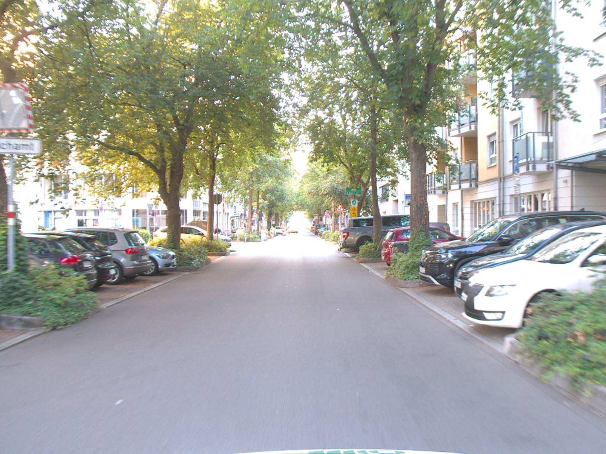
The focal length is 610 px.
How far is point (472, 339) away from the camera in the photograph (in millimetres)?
8620

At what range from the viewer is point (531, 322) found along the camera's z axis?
7436mm

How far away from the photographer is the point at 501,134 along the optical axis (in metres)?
27.7

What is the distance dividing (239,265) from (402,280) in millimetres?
10500

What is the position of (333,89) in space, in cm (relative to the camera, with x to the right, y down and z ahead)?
(134, -576, 2674)

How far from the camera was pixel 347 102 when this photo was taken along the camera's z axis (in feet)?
97.6

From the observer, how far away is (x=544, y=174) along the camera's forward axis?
22904 mm

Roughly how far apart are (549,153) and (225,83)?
1165cm

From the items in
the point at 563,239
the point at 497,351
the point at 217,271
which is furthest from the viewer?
the point at 217,271

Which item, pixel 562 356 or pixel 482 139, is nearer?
pixel 562 356

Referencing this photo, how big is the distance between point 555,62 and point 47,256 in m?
10.3

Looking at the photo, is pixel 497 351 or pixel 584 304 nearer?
pixel 584 304

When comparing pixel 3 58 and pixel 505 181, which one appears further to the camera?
pixel 505 181

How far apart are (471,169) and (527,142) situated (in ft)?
31.8

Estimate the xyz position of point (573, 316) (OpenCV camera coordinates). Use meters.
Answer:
(2.98, 0.94, 6.64)

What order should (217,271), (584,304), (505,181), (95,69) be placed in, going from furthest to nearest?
(505,181) → (217,271) → (95,69) → (584,304)

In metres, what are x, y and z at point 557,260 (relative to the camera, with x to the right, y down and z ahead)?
(3.63, 0.46, 8.59)

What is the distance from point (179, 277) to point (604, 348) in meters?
16.2

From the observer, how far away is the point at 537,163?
71.6 feet

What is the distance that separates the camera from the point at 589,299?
6.90 metres

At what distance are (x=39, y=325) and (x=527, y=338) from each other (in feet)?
23.6

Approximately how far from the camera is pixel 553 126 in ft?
73.3

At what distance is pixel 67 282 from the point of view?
11309 millimetres
